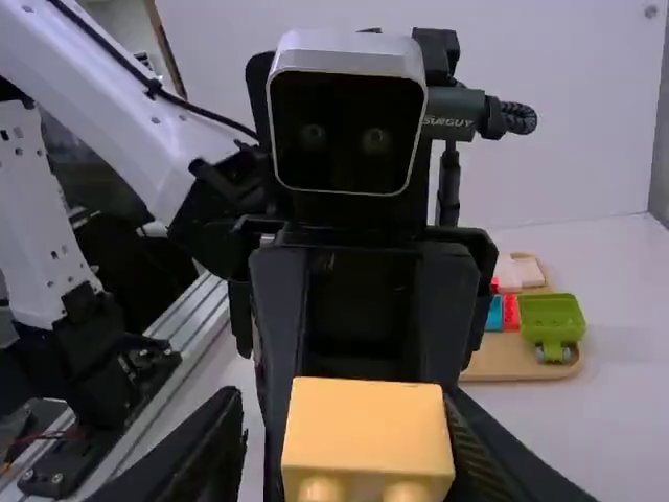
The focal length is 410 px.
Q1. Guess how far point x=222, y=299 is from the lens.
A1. 70.5 centimetres

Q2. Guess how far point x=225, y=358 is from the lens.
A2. 59.3 centimetres

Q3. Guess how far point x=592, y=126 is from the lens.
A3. 64.1 centimetres

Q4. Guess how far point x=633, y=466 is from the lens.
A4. 33.3 centimetres

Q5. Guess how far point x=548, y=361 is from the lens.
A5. 44.4 centimetres

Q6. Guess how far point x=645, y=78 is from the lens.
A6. 59.8 centimetres

